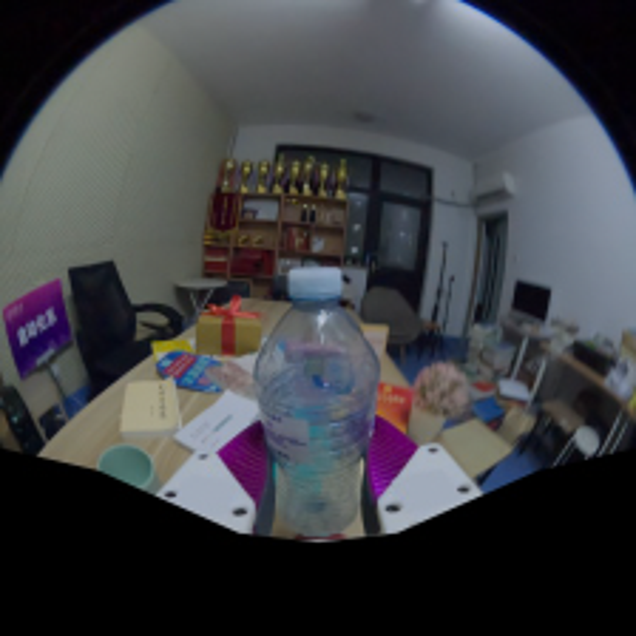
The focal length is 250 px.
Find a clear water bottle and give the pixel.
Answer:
(316,398)

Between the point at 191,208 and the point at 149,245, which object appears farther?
the point at 191,208

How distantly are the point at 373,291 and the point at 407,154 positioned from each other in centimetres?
223.2

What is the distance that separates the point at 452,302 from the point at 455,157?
246.4 centimetres

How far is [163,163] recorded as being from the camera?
64.16 inches

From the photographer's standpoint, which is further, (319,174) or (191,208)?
(319,174)

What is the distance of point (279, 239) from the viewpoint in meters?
3.080

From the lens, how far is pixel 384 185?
3208 millimetres

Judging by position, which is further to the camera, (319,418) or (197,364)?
(197,364)

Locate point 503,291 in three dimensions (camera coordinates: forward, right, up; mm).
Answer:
(2507, 2360, 328)

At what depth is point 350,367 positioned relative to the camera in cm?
8.9

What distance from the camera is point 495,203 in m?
2.511

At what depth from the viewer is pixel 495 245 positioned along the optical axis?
9.563 ft

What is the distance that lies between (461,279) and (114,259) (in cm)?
447.3

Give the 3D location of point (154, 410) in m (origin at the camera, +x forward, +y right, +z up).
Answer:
(0.396, -0.337, -0.192)

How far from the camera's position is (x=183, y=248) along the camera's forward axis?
8.260ft

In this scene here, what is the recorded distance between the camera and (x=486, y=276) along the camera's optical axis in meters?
3.259

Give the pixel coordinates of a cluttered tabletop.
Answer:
(171, 384)

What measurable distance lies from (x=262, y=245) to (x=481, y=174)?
356.2 cm
